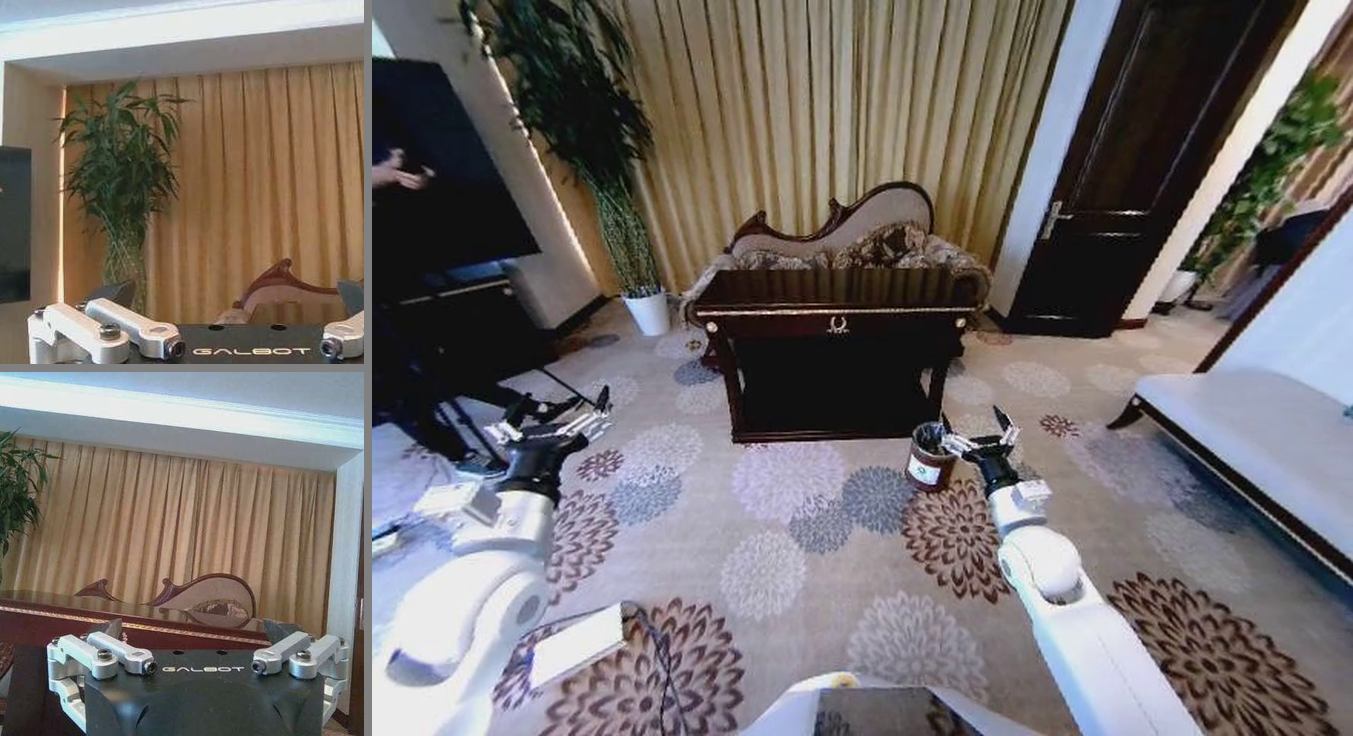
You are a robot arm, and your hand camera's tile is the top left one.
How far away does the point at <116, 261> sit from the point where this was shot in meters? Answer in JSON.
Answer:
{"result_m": 2.7}
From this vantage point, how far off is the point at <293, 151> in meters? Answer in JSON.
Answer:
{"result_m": 3.2}
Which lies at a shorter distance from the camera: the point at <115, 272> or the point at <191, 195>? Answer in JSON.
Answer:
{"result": "point at <115, 272>"}
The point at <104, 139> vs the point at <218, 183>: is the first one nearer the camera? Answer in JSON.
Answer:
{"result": true}
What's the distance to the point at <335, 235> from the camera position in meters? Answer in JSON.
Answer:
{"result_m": 3.1}
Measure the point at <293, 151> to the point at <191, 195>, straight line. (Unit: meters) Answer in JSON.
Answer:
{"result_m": 0.9}
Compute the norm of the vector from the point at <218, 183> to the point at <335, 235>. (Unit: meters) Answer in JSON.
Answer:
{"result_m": 1.0}
